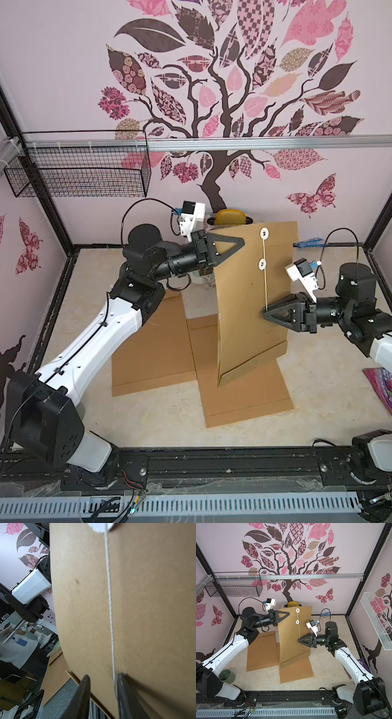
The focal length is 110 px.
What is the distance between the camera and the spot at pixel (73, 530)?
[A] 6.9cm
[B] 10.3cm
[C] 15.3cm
[A]
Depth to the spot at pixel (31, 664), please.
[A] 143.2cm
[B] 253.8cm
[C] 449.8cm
[A]
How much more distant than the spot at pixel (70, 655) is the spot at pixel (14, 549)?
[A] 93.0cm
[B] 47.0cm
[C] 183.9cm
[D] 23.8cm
[B]
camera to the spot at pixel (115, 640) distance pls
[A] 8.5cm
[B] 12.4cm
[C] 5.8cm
[A]
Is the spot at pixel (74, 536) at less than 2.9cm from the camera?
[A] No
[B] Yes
[A]
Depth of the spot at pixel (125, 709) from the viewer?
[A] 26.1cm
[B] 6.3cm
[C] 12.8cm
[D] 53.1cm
[B]
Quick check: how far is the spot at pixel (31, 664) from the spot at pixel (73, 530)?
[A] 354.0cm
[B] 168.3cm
[B]
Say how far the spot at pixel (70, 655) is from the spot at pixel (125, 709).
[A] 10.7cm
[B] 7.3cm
[A]
